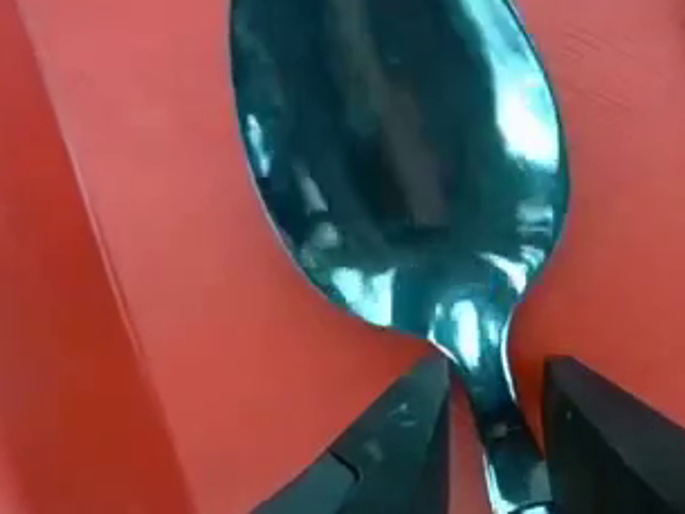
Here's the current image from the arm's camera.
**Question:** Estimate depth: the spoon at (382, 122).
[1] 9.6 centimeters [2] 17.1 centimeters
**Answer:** 1

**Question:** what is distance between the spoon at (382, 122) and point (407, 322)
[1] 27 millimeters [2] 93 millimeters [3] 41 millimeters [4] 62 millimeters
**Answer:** 1

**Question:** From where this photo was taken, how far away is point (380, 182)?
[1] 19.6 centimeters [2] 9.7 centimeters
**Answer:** 2

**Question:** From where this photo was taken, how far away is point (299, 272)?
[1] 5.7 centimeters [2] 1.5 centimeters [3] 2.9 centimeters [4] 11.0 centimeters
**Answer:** 4

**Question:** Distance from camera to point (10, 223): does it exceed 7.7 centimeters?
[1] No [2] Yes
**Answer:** 2

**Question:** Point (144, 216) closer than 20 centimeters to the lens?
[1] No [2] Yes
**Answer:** 2

